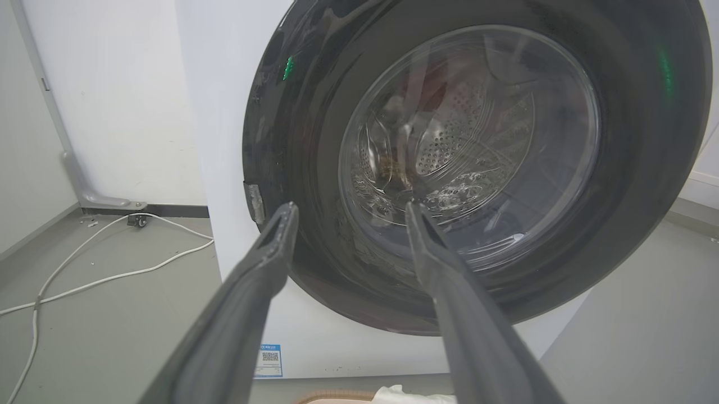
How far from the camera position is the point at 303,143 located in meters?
0.28

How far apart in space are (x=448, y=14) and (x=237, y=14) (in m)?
0.18

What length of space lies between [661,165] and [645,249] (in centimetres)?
104.5

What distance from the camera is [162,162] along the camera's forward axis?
0.93 meters

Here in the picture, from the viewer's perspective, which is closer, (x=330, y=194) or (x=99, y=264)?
(x=330, y=194)

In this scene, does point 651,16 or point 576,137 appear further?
point 576,137

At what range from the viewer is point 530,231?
374 millimetres

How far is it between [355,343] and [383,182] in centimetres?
30.0

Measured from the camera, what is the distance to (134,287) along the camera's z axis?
0.74 m

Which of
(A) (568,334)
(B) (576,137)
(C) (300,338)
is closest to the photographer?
(B) (576,137)

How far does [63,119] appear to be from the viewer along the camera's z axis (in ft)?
2.71

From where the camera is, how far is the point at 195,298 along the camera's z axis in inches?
28.56

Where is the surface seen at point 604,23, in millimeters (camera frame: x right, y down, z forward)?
(221, -153, 233)

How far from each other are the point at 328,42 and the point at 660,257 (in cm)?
138.4

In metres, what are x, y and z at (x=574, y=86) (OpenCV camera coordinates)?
(0.228, -0.114, 0.282)

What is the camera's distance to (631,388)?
0.56 meters

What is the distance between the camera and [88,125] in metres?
0.84
